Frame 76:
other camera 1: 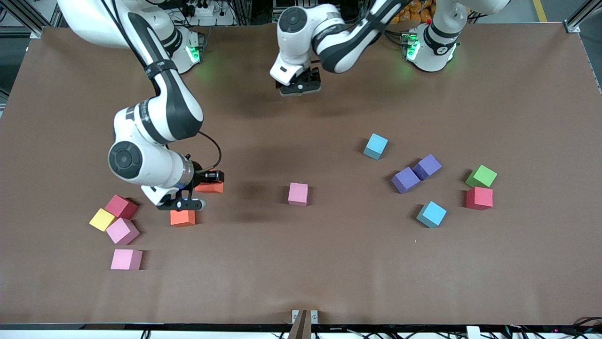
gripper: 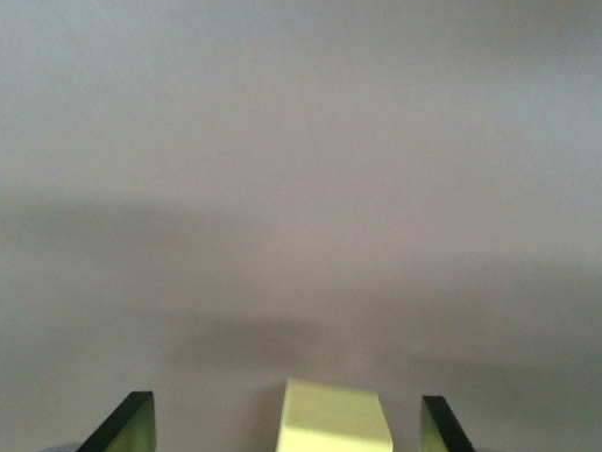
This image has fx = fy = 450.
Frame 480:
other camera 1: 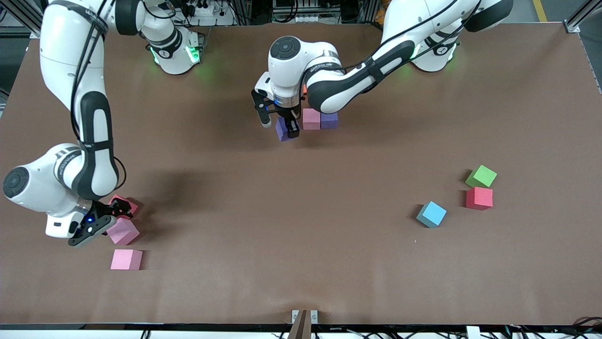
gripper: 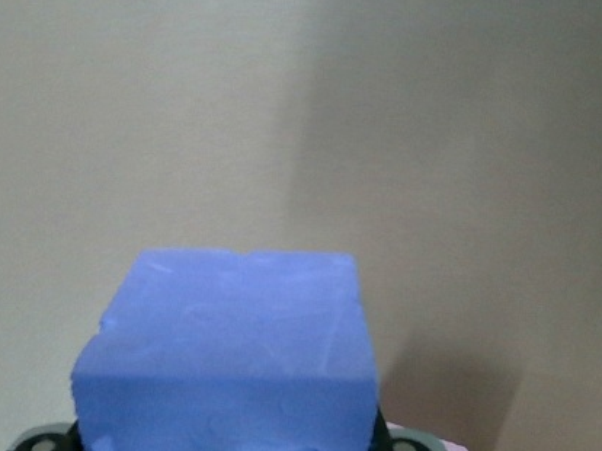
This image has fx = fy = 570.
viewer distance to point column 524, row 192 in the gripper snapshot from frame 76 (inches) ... 11
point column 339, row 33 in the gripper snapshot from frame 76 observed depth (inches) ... 10
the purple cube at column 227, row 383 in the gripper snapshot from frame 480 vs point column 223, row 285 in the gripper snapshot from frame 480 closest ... purple cube at column 227, row 383 in the gripper snapshot from frame 480
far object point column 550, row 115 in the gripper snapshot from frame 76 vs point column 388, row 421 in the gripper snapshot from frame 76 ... point column 388, row 421 in the gripper snapshot from frame 76
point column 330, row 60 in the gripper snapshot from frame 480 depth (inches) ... 11
